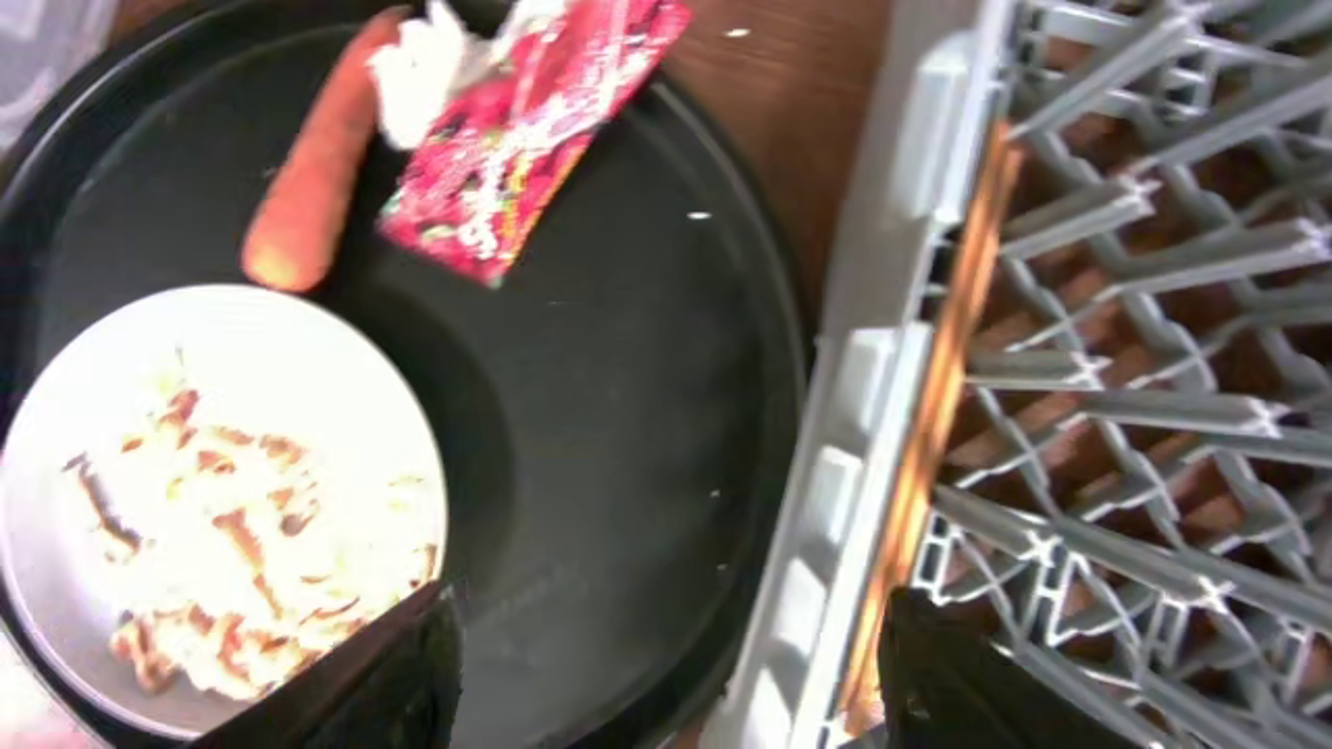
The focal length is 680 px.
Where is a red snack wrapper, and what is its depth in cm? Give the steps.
Position in the image: (506, 144)
Opposite edges: (482, 82), (581, 154)
Apparent size = sqrt((581 - 482)**2 + (154 - 82)**2) = 122 px
Physical size ~ 4.6 cm
Depth = focal length * physical size / apparent size = 680 * 4.6 / 122 = 25.6 cm
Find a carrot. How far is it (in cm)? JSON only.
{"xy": [294, 236], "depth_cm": 26.7}
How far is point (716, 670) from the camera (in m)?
0.273
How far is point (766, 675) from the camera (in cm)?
23.1
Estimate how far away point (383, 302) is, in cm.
29.4
